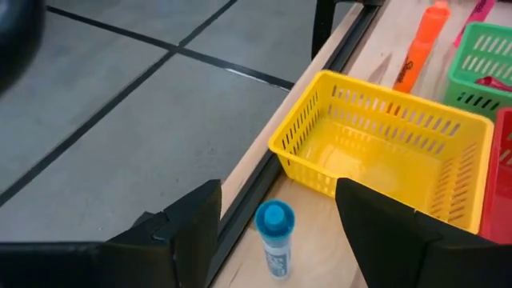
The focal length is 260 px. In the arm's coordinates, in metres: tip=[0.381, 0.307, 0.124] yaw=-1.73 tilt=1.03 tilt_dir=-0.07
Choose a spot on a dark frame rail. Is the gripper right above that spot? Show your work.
Dark frame rail: pixel (256, 192)
Spot straight below the gripper: (284, 208)
Gap right in the image ≈ -0.029 m
Gap up in the image ≈ 0.061 m
Image right, in the arm's axes = (cos(yaw), sin(yaw)) = (cos(-1.73), sin(-1.73)) = (-0.159, -0.987)
Image up, in the arm's axes = (-sin(yaw), cos(yaw)) = (0.987, -0.159)
Move = gap right × image right + gap up × image up = -0.029 × (-0.159, -0.987) + 0.061 × (0.987, -0.159) = (0.065, 0.019) m
Target = tip + move = (0.381, 0.307) + (0.065, 0.019) = (0.446, 0.326) m
Length of the move = √(0.065² + 0.019²) = 0.068 m
Lined up (within 0.02 m)? 0.068 ≥ 0.02, so no
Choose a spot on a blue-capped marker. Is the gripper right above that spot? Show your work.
Blue-capped marker: pixel (274, 237)
Spot straight below the gripper: (284, 208)
Gap right in the image ≈ -0.006 m
Gap up in the image ≈ -0.013 m
Image right, in the arm's axes = (cos(yaw), sin(yaw)) = (cos(-1.73), sin(-1.73)) = (-0.159, -0.987)
Image up, in the arm's axes = (-sin(yaw), cos(yaw)) = (0.987, -0.159)
Move = gap right × image right + gap up × image up = -0.006 × (-0.159, -0.987) + (-0.013) × (0.987, -0.159) = (-0.012, 0.008) m
Target = tip + move = (0.381, 0.307) + (-0.012, 0.008) = (0.369, 0.315) m
Length of the move = √((-0.012)² + 0.008²) = 0.014 m
Lined up (within 0.02 m)? 0.014 < 0.02, so yes
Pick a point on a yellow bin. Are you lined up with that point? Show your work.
Yellow bin: pixel (384, 152)
Spot straight below the gripper: (284, 208)
Gap right in the image ≈ 0.099 m
Gap up in the image ≈ 0.105 m
Image right, in the arm's axes = (cos(yaw), sin(yaw)) = (cos(-1.73), sin(-1.73)) = (-0.159, -0.987)
Image up, in the arm's axes = (-sin(yaw), cos(yaw)) = (0.987, -0.159)
Move = gap right × image right + gap up × image up = 0.099 × (-0.159, -0.987) + 0.105 × (0.987, -0.159) = (0.088, -0.114) m
Target = tip + move = (0.381, 0.307) + (0.088, -0.114) = (0.469, 0.193) m
Length of the move = √(0.088² + (-0.114)²) = 0.144 m
Lined up (within 0.02 m)? 0.144 ≥ 0.02, so no
